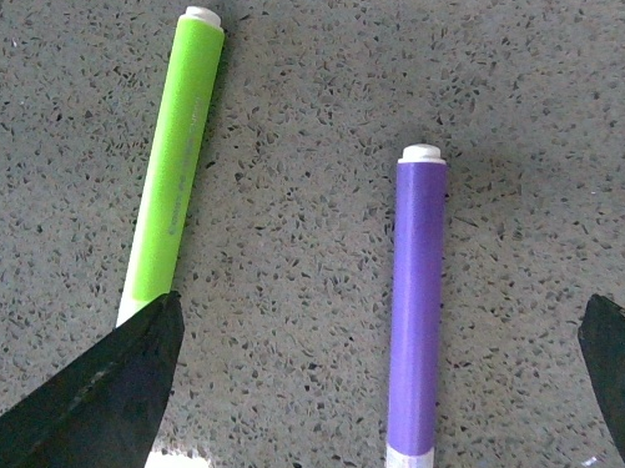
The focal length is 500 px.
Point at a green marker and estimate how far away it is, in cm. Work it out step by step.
Location: (200, 34)
Edge pixels: (149, 164), (194, 173)
Span in pixels = sqrt((194 - 149)^2 + (173 - 164)^2) = 46 px
Physical span: about 1.4 cm
Distance = focal length * physical span / span in pixels = 500 * 1.4 / 46 = 15.2 cm
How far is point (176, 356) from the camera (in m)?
0.10
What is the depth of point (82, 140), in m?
0.18
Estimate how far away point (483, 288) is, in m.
0.17
